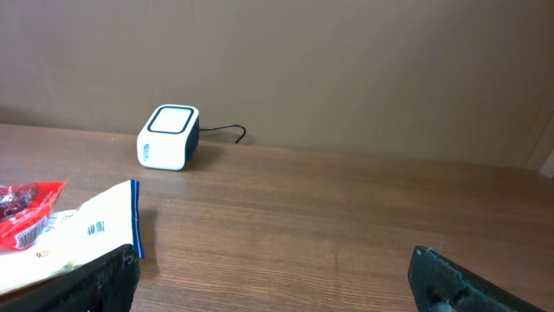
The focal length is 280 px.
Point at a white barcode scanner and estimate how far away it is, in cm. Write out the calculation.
Pixel: (168, 138)
Edge pixels: (139, 134), (198, 139)
Apparent size = √((198 − 139)² + (139 − 134)²) = 59 px
Physical size ≈ 10.6 cm
Depth = focal length × physical size / apparent size = 280 × 10.6 / 59 = 50.3 cm
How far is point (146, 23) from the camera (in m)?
0.56
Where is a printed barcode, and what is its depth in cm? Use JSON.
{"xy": [26, 237], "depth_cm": 27.8}
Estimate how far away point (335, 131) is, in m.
0.61
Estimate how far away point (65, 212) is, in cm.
36.6
